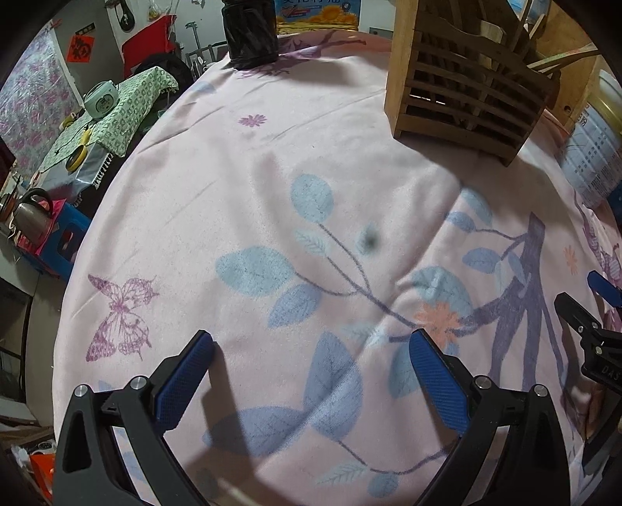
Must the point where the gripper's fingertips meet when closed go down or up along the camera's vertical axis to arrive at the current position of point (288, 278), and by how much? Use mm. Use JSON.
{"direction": "up", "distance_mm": 27}

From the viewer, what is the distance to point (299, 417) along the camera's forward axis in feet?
0.316

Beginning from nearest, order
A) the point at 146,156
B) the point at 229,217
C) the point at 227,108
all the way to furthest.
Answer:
the point at 229,217
the point at 146,156
the point at 227,108

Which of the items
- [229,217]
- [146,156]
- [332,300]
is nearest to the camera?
[332,300]

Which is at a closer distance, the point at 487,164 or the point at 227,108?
the point at 487,164

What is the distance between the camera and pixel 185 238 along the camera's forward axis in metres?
0.136

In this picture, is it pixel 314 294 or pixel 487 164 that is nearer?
pixel 314 294

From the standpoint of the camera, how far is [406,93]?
0.138 m

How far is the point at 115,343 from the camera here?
106 mm

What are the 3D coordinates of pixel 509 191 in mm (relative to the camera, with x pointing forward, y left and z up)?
(160, -186, 69)

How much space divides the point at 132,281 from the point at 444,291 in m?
0.193

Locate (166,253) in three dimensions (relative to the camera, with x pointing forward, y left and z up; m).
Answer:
(0.131, 0.092, 0.007)

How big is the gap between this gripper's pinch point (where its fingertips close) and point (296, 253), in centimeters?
4.2

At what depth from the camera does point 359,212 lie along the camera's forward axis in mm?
144

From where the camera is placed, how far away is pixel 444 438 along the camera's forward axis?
8.8 centimetres

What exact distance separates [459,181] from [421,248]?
0.083m

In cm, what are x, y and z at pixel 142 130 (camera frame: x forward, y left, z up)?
(107.4, 110.0, 87.0)

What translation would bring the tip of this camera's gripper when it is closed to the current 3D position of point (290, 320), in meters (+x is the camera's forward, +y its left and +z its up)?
(-0.014, 0.010, 0.007)

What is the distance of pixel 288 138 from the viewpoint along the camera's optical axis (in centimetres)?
17.6

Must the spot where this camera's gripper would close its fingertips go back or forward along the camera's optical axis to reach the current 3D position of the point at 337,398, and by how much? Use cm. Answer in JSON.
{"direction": "back", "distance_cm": 3.0}

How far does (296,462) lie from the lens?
86mm

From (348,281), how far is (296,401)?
6.6 cm

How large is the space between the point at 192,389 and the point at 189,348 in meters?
0.018

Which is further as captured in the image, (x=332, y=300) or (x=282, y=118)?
(x=282, y=118)

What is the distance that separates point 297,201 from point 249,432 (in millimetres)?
134

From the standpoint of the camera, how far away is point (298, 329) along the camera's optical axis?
0.375 ft

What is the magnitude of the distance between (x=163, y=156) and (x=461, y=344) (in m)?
0.265
